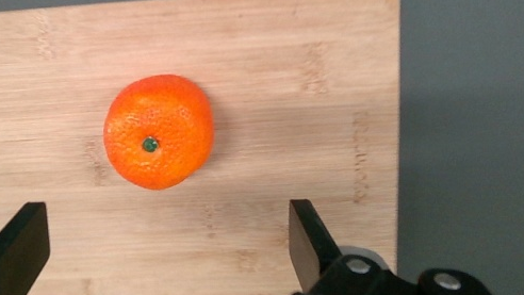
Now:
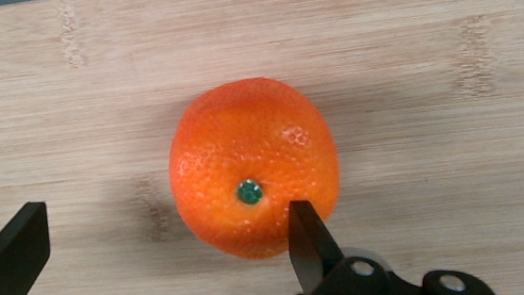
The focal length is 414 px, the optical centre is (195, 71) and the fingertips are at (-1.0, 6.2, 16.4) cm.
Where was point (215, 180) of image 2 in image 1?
[128, 136]
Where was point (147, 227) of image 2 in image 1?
[92, 175]
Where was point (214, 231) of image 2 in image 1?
[127, 168]
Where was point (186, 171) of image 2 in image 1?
[112, 130]
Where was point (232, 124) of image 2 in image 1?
[142, 102]
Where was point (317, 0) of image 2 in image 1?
[214, 25]
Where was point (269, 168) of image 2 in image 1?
[162, 130]
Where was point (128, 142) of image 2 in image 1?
[81, 113]
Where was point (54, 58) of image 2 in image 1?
[32, 51]
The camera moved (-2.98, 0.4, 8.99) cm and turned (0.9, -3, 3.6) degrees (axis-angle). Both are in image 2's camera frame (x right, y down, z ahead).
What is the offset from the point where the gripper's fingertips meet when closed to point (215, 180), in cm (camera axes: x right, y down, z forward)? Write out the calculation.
In image 1: (128, 136)
Lens distortion: small
With the camera's turn undone = (128, 136) rotated by (-0.9, 3, -3.6) degrees = (154, 146)
Shift in x = 154 - 215 = -61 px
Pixels from centre = 154 - 195 = -41 px
Depth = (focal length · move right - pixels from centre · move ahead) / shift = (414 · (-2.98) - (-41) · 8.99) / (-61) = (-1233.72 - (-368.59)) / (-61) = -865.13 / (-61) = 14.2 cm
Right of the camera = (x - centre x) · depth / focal length = (215 - 195) · 14.2 / 414 = 0.7 cm
Down from the camera = (y - centre y) · depth / focal length = (180 - 71) · 14.2 / 414 = 3.7 cm
Offset = (right, down, depth) - fingertips = (0.7, 3.7, 14.2) - (-1.0, 6.2, 16.4) = (1.7, -2.5, -2.2) cm
Would the fingertips close on that exact spot? no
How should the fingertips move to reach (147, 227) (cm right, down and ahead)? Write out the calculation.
In image 1: (92, 175)
Lens distortion: small
With the camera's turn undone = (92, 175) rotated by (-0.9, 3, -3.6) degrees = (121, 186)
Shift in y = 186 - 227 = -41 px
Pixels from centre = 186 - 71 = 115 px
Depth = (focal length · move down - pixels from centre · move ahead) / shift = (414 · 0.4 - 115 · 8.99) / (-41) = (165.6 - 1033.85) / (-41) = -868.25 / (-41) = 21.2 cm
Right of the camera = (x - centre x) · depth / focal length = (147 - 195) · 21.2 / 414 = -2.5 cm
Down from the camera = (y - centre y) · depth / focal length = (227 - 71) · 21.2 / 414 = 8.0 cm
Offset = (right, down, depth) - fingertips = (-2.5, 8.0, 21.2) - (-1.0, 6.2, 16.4) = (-1.5, 1.8, 4.8) cm
Would the fingertips close on that exact spot? no
